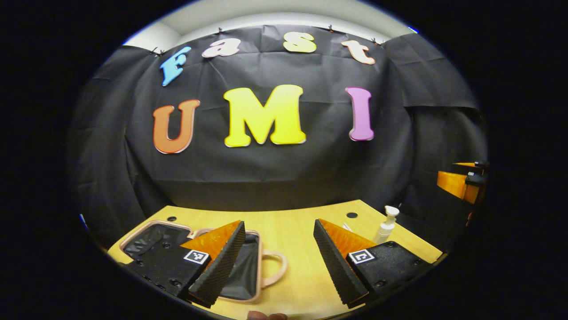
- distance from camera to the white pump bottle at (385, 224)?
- ~246 millimetres
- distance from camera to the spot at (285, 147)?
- ~553 millimetres
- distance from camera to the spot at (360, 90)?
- ~529 millimetres
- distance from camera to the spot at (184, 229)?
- ~328 millimetres
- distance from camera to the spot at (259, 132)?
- ~537 millimetres
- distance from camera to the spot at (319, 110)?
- ~539 millimetres
